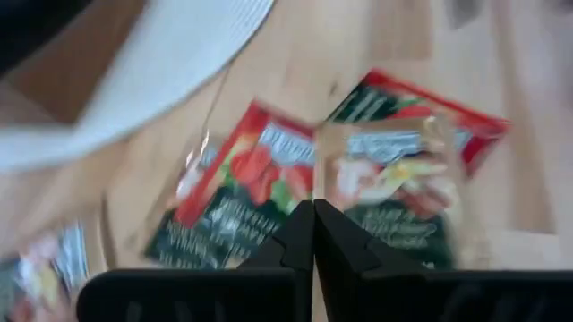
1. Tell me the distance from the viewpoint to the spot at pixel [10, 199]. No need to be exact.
20 centimetres.
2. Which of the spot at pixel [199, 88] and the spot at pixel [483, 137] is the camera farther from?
The spot at pixel [199, 88].
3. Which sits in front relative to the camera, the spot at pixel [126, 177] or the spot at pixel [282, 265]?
The spot at pixel [282, 265].
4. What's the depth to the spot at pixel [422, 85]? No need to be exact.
16 centimetres.
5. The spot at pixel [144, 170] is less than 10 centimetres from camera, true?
No.
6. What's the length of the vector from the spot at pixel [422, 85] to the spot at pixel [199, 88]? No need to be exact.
14 centimetres.
